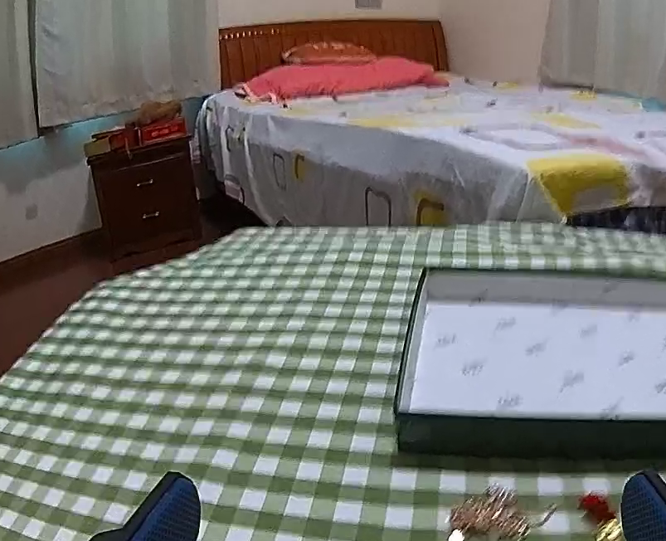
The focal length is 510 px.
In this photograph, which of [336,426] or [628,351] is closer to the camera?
[336,426]

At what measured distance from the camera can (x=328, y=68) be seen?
7.237ft

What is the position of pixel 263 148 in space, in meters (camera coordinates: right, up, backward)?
(-0.232, 0.398, -1.625)

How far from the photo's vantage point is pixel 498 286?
0.447 metres

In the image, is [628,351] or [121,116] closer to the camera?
[628,351]

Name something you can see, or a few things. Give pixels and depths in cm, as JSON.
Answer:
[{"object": "green-checked tabletop", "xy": [246, 381], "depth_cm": 38.1}]

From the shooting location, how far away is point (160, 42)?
2.149m

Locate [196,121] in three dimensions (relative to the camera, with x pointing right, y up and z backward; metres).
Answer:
(-0.678, 0.730, -2.367)

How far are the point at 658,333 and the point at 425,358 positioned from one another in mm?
209

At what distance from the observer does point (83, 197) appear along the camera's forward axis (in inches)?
90.18

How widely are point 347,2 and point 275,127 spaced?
151.0 cm

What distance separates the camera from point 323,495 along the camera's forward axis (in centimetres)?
27.0

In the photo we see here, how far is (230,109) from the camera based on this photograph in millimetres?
1986

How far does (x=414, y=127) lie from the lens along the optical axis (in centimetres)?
98.1

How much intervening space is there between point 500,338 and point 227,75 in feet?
7.629

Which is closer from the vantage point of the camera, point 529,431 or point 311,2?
point 529,431

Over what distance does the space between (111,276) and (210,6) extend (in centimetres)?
130.8

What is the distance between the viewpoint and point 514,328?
0.410m
